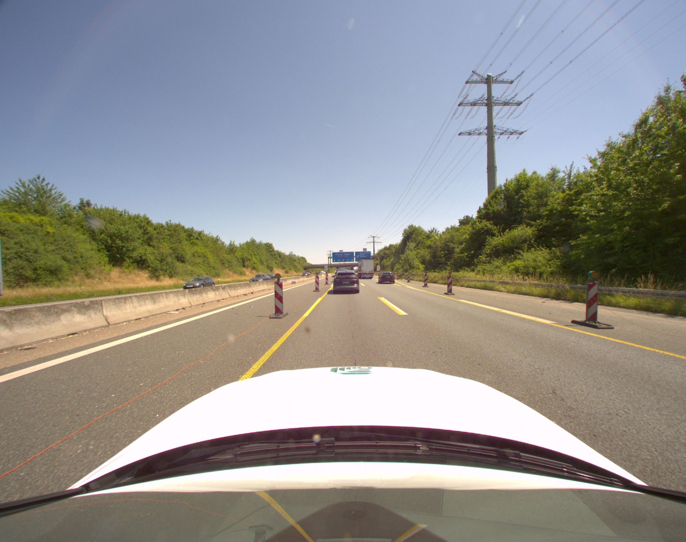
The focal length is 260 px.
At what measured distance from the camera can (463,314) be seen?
28.8ft

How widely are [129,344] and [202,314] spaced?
13.3 feet

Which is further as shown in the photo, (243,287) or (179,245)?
(179,245)

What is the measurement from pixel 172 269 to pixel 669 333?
51157mm

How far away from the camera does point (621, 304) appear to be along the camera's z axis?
409 inches

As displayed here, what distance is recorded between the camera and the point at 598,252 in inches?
619

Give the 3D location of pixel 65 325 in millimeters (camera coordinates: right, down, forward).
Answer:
(-7056, 1369, 6413)

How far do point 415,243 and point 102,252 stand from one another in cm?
6178

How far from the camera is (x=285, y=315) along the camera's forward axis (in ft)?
29.2

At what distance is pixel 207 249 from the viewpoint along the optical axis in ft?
205

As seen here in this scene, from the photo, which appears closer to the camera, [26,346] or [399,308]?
[26,346]

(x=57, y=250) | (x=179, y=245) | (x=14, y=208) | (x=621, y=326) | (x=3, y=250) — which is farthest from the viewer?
(x=179, y=245)

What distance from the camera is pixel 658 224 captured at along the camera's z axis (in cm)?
1202

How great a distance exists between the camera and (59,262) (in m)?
25.3

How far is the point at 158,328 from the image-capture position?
719 centimetres

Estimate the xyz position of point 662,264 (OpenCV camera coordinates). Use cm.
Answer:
(1503, -24, 1224)

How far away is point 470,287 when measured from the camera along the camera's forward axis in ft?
75.8

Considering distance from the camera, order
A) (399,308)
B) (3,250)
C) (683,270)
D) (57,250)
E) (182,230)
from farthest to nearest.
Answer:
(182,230), (57,250), (3,250), (683,270), (399,308)

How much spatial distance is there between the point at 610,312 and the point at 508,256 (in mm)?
16998

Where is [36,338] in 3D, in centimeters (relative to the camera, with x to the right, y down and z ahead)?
(-693, 151, 572)

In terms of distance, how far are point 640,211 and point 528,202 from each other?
1798 centimetres

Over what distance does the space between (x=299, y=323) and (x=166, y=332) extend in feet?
11.3

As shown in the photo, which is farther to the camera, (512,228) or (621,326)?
(512,228)
